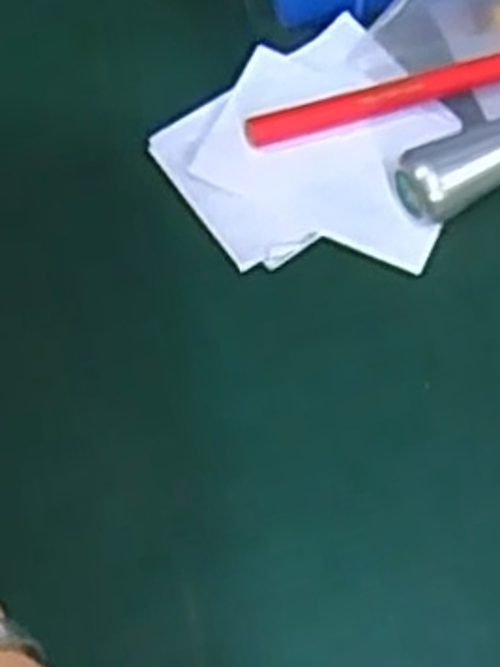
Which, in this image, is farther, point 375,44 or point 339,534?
point 375,44

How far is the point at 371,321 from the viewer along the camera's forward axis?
0.343 m

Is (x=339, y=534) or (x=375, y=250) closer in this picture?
(x=339, y=534)

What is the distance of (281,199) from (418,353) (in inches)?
2.44

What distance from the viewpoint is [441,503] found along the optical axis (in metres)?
0.319

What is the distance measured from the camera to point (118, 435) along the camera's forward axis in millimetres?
334

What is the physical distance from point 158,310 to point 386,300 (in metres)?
0.065

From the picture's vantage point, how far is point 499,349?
338 mm

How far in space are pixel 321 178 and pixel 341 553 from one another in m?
0.112

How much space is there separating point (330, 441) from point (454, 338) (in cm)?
4.7

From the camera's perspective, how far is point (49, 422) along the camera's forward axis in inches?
13.37

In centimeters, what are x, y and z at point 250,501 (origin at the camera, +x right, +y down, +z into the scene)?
(0.0, 4.4, 32.1)

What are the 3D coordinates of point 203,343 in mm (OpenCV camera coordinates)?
(-13, 3, 345)

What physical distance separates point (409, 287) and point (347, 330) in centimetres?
2.3

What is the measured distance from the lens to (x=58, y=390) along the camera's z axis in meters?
0.344

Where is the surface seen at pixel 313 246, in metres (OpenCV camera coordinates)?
(0.018, -0.025, 0.354)

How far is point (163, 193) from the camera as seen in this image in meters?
0.363

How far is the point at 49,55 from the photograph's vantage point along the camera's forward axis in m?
0.395

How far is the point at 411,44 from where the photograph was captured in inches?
14.48

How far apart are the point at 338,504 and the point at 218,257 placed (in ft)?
0.267

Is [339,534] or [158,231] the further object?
[158,231]
